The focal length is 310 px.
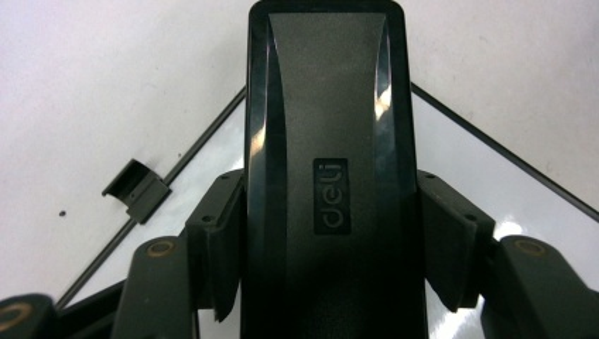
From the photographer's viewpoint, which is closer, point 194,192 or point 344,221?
point 344,221

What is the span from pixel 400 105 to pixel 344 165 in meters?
0.023

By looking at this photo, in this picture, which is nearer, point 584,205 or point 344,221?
point 344,221

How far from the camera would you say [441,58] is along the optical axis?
0.427 ft

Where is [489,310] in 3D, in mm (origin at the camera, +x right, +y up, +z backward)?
(38, -28, -61)

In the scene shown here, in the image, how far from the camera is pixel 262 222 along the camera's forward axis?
7.8 centimetres

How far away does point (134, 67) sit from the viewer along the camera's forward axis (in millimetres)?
130

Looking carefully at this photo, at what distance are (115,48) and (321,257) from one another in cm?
12.6

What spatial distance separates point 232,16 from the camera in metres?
0.134

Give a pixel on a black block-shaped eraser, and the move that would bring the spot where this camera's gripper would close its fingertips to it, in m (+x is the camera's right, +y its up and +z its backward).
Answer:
[328,175], offset (-0.002, 0.006, 0.033)

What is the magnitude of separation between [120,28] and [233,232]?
4.58 inches

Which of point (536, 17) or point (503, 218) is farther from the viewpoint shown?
point (536, 17)

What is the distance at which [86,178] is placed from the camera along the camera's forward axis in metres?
0.122

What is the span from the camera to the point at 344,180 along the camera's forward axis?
0.262ft

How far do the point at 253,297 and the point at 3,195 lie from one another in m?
0.118

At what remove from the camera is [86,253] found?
11.7 centimetres

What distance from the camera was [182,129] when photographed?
0.125m

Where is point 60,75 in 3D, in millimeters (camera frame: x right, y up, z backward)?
(-102, 40, -130)
